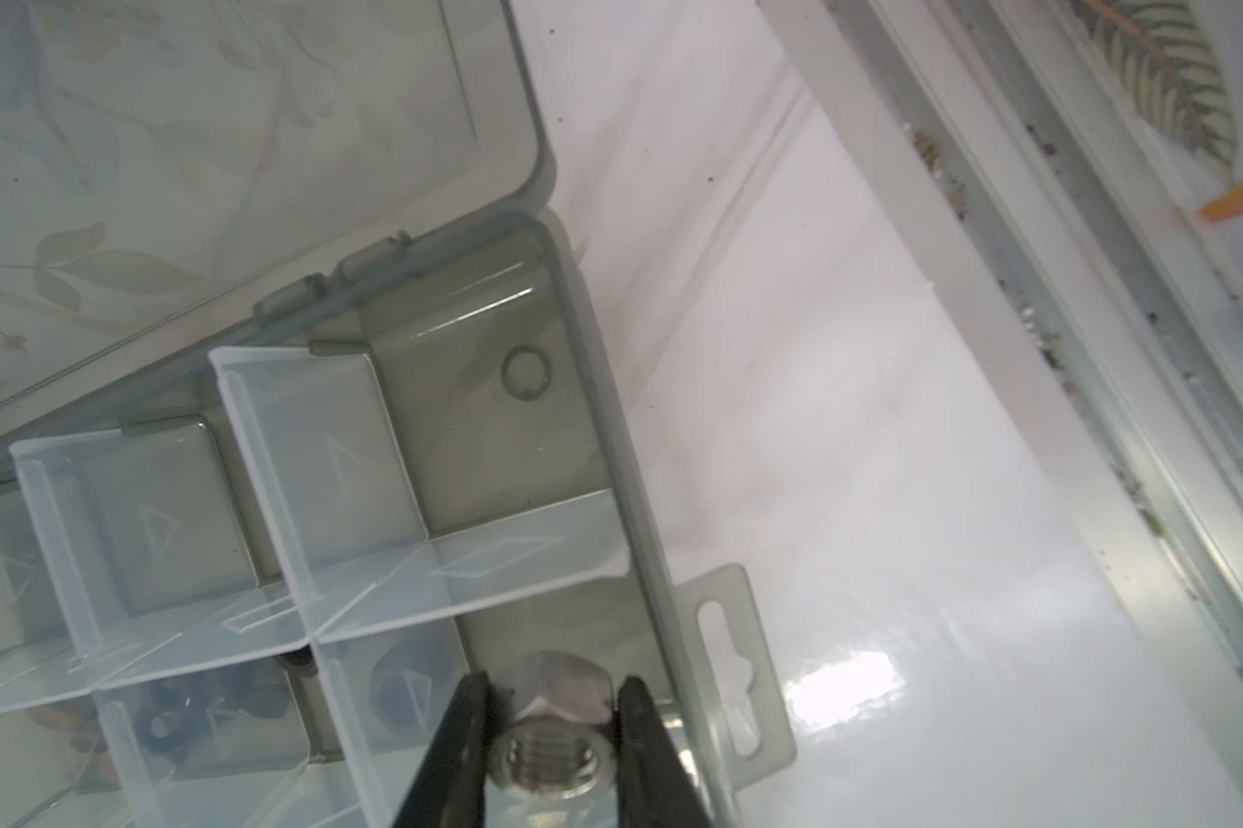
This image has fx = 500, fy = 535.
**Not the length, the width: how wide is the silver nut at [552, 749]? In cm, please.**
The silver nut at [552, 749]: about 1.8 cm.

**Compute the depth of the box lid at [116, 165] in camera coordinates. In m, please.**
Somewhere near 0.183 m.

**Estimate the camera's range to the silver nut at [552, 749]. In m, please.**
The depth is 0.084 m.

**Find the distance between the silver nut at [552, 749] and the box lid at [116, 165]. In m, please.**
Somewhere around 0.234 m.

